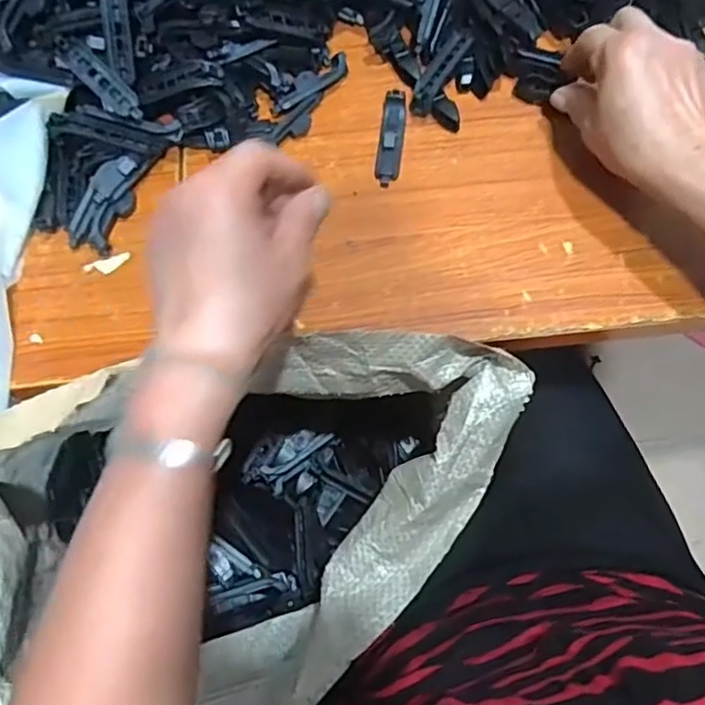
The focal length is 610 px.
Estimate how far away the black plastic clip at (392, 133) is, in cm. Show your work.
Opposite edges: (398, 90), (384, 187)
True size ≈ 7.5 cm
Size in pixels = √((398 - 384)² + (187 - 90)²) = 98 px
Depth = focal length · true size / size in pixels = 610 · 7.5 / 98 = 46.7 cm
